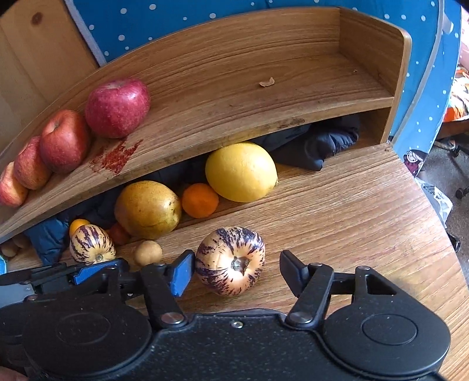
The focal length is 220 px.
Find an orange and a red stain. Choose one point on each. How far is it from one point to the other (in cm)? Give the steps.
Orange: at (199, 197), depth ≈ 19.2 cm
Red stain: at (114, 160), depth ≈ 18.5 cm
Offset across the image ≈ 9.2 cm
Depth offset = 19.2 − 18.5 = 0.7 cm
Total distance = √(offset across the image² + depth offset²) = √(9.2² + 0.7²) = 9.2 cm
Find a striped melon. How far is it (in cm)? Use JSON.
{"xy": [91, 246], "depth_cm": 16.9}
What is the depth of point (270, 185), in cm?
18.5
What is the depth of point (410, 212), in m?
0.16
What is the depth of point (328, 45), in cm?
19.9
